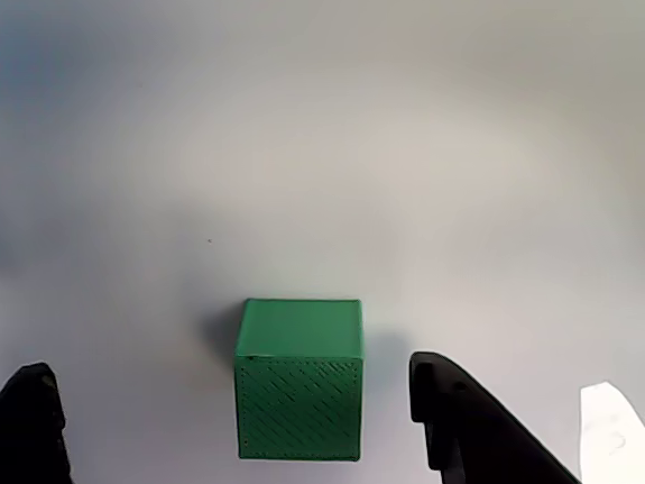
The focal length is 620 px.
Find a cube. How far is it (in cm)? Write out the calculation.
Location: (300, 379)
Edges: (235, 380), (362, 380)
Span in the image = 362 - 235 = 127 px
Physical span ≈ 2.1 cm
Distance from the camera = focal length × physical span / span in the image = 620 × 2.1 / 127 = 10.3 cm
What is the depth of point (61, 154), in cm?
11.3
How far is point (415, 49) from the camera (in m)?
0.10
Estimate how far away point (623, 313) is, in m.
0.12
